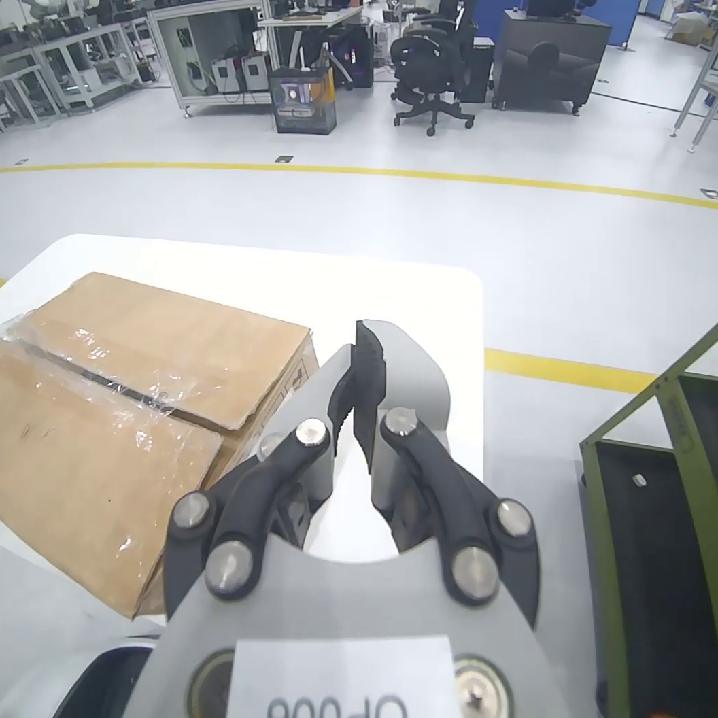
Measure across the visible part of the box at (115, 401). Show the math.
Physical span ≈ 24.2 cm
Edge pixels: (23, 540), (187, 296)
Span in the image = √((187 - 23)² + (540 - 296)²) = 294 px
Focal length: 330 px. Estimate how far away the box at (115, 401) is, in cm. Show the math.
Distance = focal length × physical span / span in the image = 330 × 24.2 / 294 = 27.2 cm
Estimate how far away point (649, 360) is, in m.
1.174
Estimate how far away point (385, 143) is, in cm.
248.5
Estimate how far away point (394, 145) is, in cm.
246.3
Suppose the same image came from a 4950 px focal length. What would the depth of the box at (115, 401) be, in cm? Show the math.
Distance = focal length × physical span / span in the image = 4950 × 24.2 / 294 = 407.4 cm
